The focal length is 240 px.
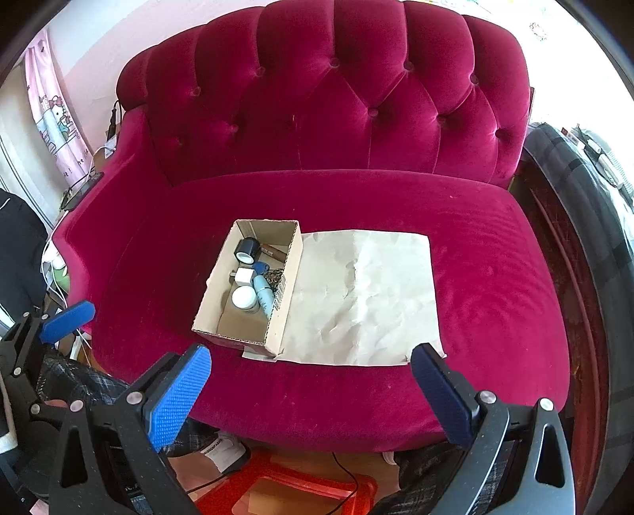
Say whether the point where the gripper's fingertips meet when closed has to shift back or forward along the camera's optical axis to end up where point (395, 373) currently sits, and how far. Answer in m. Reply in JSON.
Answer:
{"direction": "forward", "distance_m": 0.189}

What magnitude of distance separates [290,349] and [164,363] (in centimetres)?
26.1

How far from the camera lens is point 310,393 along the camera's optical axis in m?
0.318

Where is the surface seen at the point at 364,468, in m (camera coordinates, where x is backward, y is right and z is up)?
(-0.490, 0.136, -0.521)

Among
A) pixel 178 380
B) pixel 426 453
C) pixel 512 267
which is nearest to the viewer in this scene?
pixel 178 380

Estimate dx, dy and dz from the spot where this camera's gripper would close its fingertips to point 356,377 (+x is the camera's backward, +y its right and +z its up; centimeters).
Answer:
(-19.4, 6.0, -11.1)

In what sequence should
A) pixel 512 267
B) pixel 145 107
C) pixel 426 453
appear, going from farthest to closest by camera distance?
pixel 145 107
pixel 512 267
pixel 426 453

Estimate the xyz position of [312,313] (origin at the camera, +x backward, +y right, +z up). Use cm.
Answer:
(-38.2, -0.3, -6.2)

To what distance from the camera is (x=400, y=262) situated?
40.8cm

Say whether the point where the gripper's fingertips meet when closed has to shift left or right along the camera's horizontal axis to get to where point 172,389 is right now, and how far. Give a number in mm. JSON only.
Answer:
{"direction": "left", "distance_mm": 54}

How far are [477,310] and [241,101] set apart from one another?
0.698 metres

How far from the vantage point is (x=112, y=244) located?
0.477 m

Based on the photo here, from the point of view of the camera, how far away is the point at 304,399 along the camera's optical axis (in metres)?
0.315

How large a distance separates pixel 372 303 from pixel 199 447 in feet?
1.456

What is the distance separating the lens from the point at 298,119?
501mm

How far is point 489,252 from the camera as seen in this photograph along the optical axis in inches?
15.72

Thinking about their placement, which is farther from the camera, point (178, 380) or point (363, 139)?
point (363, 139)

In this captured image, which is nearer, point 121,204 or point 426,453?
point 426,453

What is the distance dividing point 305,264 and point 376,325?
16.3 centimetres

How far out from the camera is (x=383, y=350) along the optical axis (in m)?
0.330

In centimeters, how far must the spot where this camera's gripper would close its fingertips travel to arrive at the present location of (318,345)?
23.1

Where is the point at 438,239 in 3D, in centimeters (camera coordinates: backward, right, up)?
(-42.7, 24.5, 6.9)

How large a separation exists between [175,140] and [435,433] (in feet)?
3.017

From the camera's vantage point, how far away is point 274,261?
0.434 meters

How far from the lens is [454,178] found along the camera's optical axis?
52.6 cm

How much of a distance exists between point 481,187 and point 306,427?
67.1 centimetres
